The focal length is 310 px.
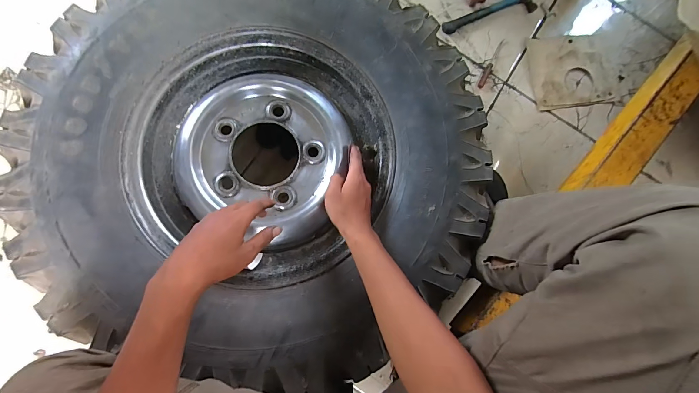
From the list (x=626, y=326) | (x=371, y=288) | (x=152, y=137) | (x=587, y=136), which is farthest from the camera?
(x=587, y=136)

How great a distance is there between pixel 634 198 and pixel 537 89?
589 millimetres

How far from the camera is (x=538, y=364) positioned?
0.286 m

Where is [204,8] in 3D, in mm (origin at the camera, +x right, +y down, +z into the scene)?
(-236, -307, 499)

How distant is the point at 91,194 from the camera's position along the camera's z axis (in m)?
0.452

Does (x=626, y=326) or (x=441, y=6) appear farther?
(x=441, y=6)

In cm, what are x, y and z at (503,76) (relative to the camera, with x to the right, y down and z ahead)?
(38.6, -30.0, 76.3)

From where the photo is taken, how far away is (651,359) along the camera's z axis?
222mm

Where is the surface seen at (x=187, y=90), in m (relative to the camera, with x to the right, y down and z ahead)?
(-0.291, -0.191, 0.548)

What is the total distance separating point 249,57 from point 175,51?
0.119 metres

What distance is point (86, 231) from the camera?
1.432 ft

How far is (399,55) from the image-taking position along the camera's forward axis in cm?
51.8

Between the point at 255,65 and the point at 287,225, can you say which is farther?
the point at 255,65

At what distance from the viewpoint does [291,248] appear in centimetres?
54.1

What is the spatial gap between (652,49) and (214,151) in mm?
1112

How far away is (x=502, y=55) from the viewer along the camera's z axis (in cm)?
76.3

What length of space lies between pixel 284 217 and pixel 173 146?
241 millimetres

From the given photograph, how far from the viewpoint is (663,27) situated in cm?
81.4

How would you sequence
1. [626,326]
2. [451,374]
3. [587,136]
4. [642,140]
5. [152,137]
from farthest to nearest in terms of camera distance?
1. [587,136]
2. [642,140]
3. [152,137]
4. [451,374]
5. [626,326]

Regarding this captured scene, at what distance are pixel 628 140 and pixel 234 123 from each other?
73.7 centimetres

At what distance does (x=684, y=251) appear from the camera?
0.210 meters

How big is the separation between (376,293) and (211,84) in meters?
0.472

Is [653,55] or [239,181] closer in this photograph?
[239,181]
